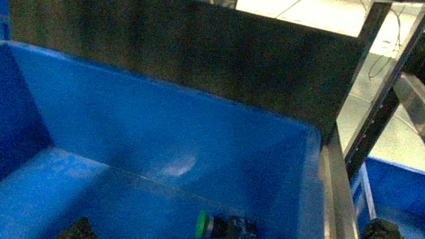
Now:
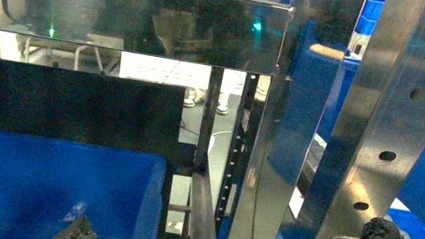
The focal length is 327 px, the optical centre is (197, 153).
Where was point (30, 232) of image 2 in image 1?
[148, 185]
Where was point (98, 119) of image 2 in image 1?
[243, 70]
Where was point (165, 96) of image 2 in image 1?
[336, 49]
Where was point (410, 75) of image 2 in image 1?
out of view
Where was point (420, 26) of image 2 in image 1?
out of view
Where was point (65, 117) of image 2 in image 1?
[203, 64]
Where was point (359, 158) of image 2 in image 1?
out of view
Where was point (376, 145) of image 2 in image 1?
out of view
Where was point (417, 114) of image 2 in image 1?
out of view
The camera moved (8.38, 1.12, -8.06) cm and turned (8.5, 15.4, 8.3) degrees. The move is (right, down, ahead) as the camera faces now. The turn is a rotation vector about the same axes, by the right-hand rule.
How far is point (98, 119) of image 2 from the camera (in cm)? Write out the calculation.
Same point in image 1: (243, 70)
Lens distortion: small
Corrected for the turn = (243, 70) rotated by (-8.5, -15.4, -8.3) degrees = (146, 121)
Parallax in x = 146 - 98 = 48 px
Pixels from centre = 146 - 197 = -51 px
Depth = (focal length · move right - pixels from centre · move ahead) / parallax = (327 · 8.38 - (-51) · (-8.06)) / 48 = (2740.26 - 411.06) / 48 = 2329.2 / 48 = 48.5 cm
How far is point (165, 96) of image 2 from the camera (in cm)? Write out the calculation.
Same point in image 1: (336, 49)
Lens distortion: small
Corrected for the turn = (336, 49) rotated by (-8.5, -15.4, -8.3) degrees = (227, 95)
Parallax in x = 227 - 165 = 62 px
Pixels from centre = 227 - 197 = 30 px
Depth = (focal length · move right - pixels from centre · move ahead) / parallax = (327 · 8.38 - 30 · (-8.06)) / 62 = (2740.26 - (-241.8)) / 62 = 2982.06 / 62 = 48.1 cm
